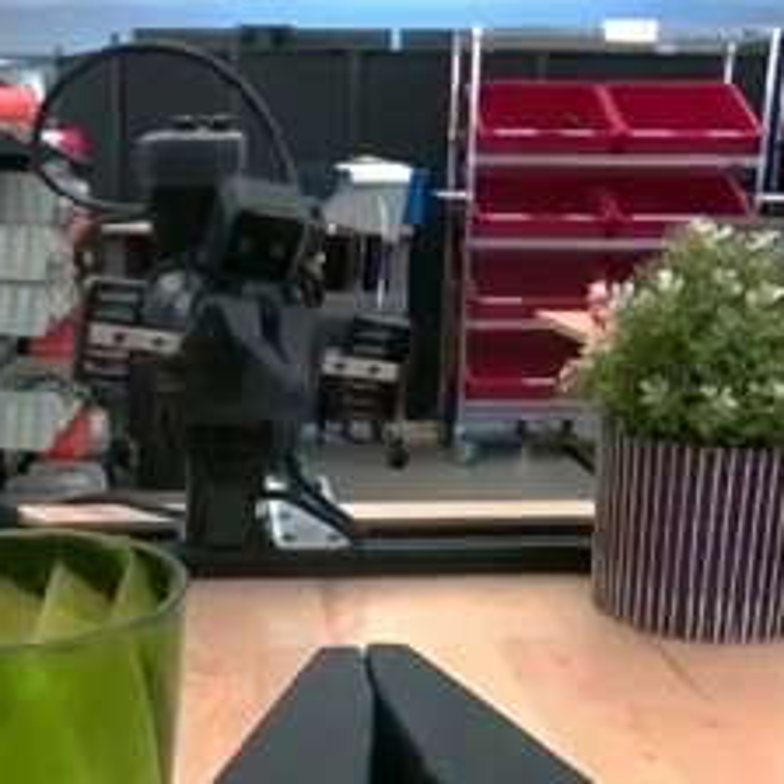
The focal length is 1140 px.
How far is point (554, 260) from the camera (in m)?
4.027
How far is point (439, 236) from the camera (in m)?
4.156
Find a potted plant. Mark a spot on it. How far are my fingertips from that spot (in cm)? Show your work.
Where the fingertips would meet: at (357, 691), depth ≈ 10.9 cm
Potted plant: at (726, 369), depth ≈ 60.2 cm
Forward = object depth - fingertip depth = 60.2 - 10.9 = 49.3 cm
Right of the fingertips ≈ 24.5 cm
Down from the fingertips ≈ -8.7 cm
Straight-line distance = √(forward² + right² + down²) = √(49.3² + 24.5² + (-8.7)²) = 55.7 cm
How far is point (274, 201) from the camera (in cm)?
58.8
